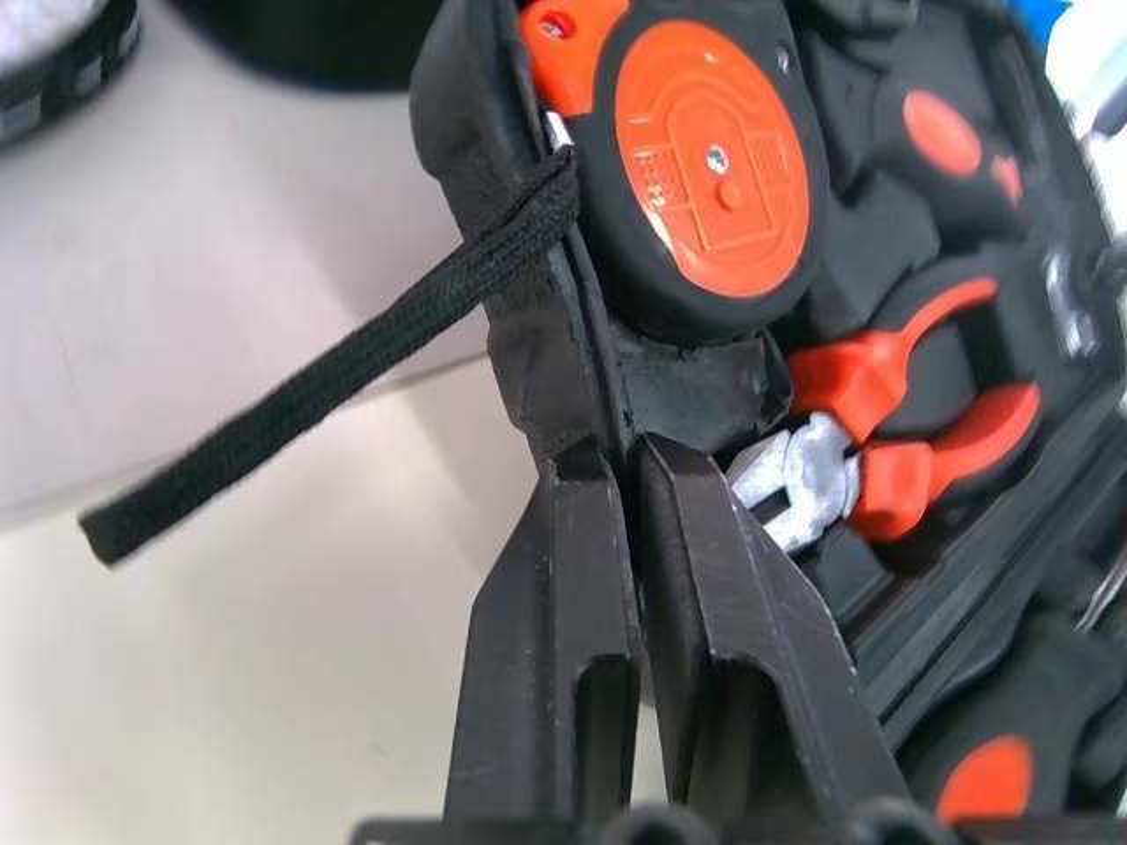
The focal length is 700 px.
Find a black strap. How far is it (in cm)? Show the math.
Location: (335, 379)
Endpoints: (95, 555), (576, 184)
Apparent size = √((576 - 95)² + (555 - 184)²) = 607 px
Actual size ≈ 7.2 cm
Distance = focal length × actual size / apparent size = 700 × 7.2 / 607 = 8.3 cm
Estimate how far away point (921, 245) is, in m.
0.16
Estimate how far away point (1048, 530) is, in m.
0.16
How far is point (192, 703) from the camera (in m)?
0.12
